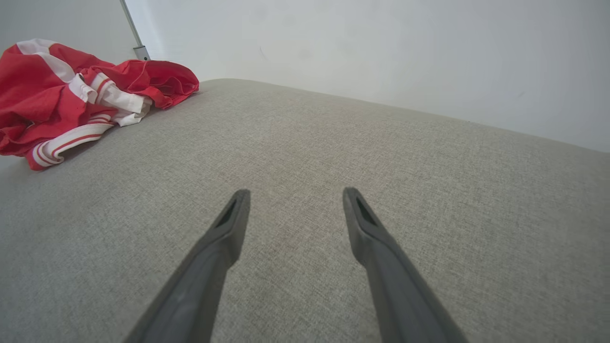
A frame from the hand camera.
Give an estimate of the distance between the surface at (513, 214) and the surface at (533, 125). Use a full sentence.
As the crow flies, the surface at (513, 214) to the surface at (533, 125) is 32.8 cm.
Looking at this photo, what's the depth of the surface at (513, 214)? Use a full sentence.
From where the picture was taken, the surface at (513, 214) is about 14.7 cm away.
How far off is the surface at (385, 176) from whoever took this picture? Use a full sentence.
From where the picture was taken, the surface at (385, 176) is about 18.3 cm away.
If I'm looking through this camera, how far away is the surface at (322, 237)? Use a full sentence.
The camera depth at the surface at (322, 237) is 14.7 cm.
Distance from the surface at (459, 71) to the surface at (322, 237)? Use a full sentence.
Going straight from the surface at (322, 237) to the surface at (459, 71) covers 40.5 cm.
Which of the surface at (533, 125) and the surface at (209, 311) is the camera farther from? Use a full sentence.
Between the surface at (533, 125) and the surface at (209, 311), the one lying at greater depth is the surface at (533, 125).
